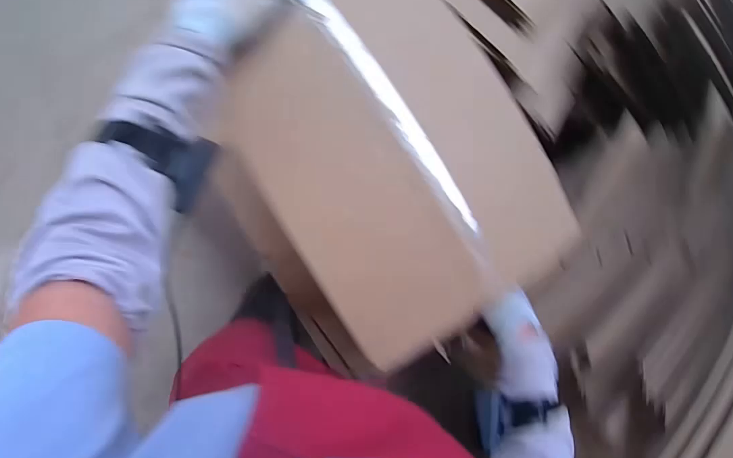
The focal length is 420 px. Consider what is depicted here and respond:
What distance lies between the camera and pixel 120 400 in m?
0.17

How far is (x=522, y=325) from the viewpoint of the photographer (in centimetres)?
44.4

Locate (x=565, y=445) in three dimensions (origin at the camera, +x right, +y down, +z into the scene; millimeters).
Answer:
(225, 219, 361)

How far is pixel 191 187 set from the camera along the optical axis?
332 millimetres

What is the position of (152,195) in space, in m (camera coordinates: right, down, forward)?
(-0.158, -0.026, 0.279)

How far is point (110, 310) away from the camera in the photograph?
217 millimetres

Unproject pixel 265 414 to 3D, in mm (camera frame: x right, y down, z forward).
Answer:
(-56, 111, 224)

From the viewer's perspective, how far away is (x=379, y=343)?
1.313ft

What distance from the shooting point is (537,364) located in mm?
419

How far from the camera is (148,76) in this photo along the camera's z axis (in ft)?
0.92

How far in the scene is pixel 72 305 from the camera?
19.7 cm

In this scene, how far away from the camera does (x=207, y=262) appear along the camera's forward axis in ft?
3.63
